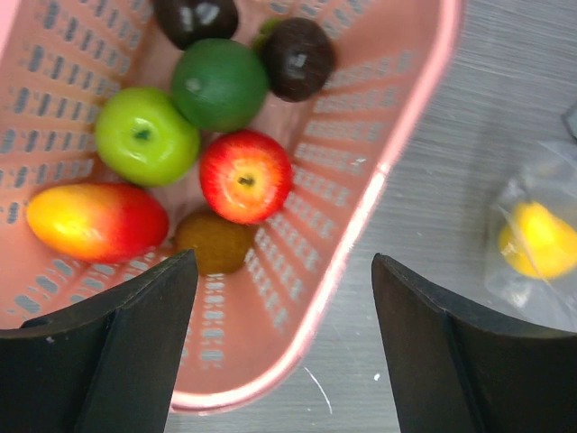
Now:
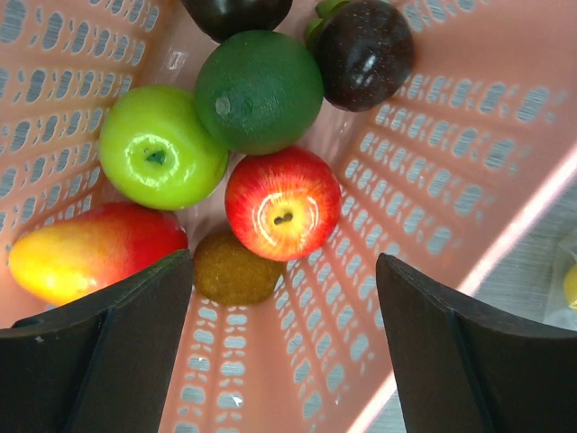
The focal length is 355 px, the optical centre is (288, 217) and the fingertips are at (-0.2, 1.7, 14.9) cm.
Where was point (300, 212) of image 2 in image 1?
[260, 176]
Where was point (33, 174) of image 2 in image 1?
[47, 144]
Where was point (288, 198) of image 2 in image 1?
[249, 165]
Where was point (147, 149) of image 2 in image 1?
[135, 128]
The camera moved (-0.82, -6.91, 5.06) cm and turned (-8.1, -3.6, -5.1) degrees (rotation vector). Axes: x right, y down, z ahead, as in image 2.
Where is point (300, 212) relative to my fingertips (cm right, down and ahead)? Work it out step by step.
Same point in image 1: (260, 176)
Lens distortion: small
With the camera's turn undone = (260, 176) rotated by (8.1, 3.6, 5.1) degrees = (288, 123)
Disparity in y = 123 - 212 = -89 px
Pixels from centre = 123 - 217 = -94 px
Depth = (focal length * move down - pixels from centre * move ahead) / disparity = (355 * (-6.91) - (-94) * 5.06) / (-89) = (-2453.05 - (-475.64)) / (-89) = -1977.41 / (-89) = 22.2 cm
Right of the camera = (x - centre x) * depth / focal length = (300 - 288) * 22.2 / 355 = 0.8 cm
Down from the camera = (y - centre y) * depth / focal length = (212 - 217) * 22.2 / 355 = -0.3 cm
From the fingertips = (right, down, depth) - fingertips = (0.8, -0.3, 22.2) - (-0.2, 1.7, 14.9) = (1.0, -2.0, 7.3) cm
Between the fingers? no
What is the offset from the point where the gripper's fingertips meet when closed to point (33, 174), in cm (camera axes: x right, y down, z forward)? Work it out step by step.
Same point in image 1: (47, 144)
Lens distortion: small
With the camera's turn undone = (47, 144) rotated by (8.1, 3.6, 5.1) degrees = (78, 73)
Disparity in y = 73 - 174 = -101 px
Pixels from centre = 73 - 217 = -144 px
Depth = (focal length * move down - pixels from centre * move ahead) / disparity = (355 * (-6.91) - (-144) * 5.06) / (-101) = (-2453.05 - (-728.64)) / (-101) = -1724.41 / (-101) = 17.1 cm
Right of the camera ~ -12.5 cm
Down from the camera ~ -2.1 cm
From the fingertips = (right, down, depth) - fingertips = (-12.5, -2.1, 17.1) - (-0.2, 1.7, 14.9) = (-12.3, -3.8, 2.2) cm
Between the fingers? no
